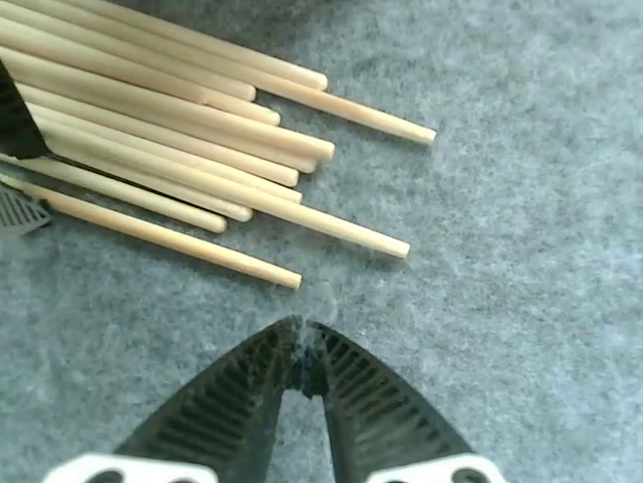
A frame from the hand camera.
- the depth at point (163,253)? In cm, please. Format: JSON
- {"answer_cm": 14.4}
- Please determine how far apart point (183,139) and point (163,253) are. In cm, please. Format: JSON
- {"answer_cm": 3.7}
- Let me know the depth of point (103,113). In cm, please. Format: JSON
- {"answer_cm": 14.7}
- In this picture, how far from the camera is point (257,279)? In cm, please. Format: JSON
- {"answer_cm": 14.1}
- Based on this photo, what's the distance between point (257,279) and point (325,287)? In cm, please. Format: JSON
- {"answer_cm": 2.1}
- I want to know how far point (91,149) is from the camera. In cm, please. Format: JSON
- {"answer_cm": 14.6}
